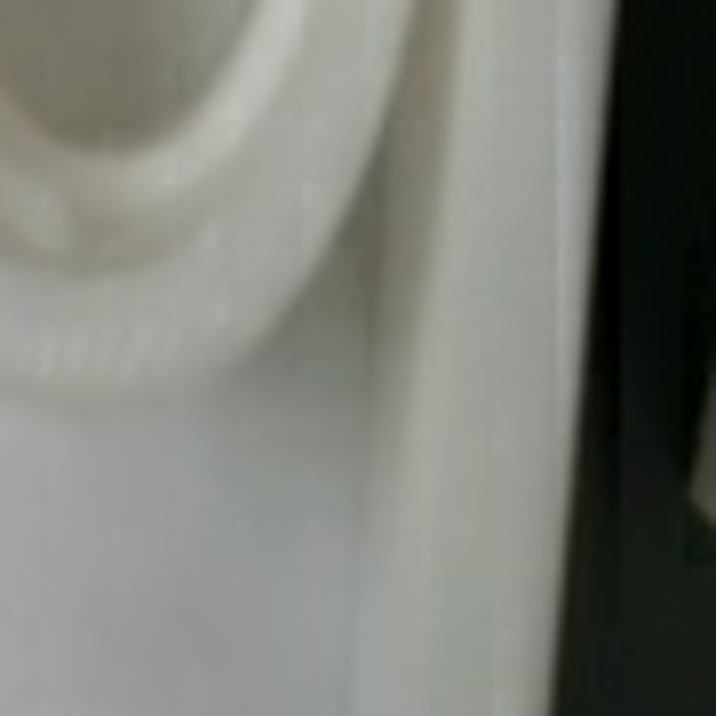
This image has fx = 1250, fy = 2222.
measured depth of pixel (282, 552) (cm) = 11.2
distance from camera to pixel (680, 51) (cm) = 10.5
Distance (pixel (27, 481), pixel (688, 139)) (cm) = 5.9
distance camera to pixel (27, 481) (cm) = 10.9
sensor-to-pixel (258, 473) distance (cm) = 11.1
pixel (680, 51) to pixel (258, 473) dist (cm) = 4.1
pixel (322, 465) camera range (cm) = 11.2
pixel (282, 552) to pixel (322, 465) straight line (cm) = 0.6
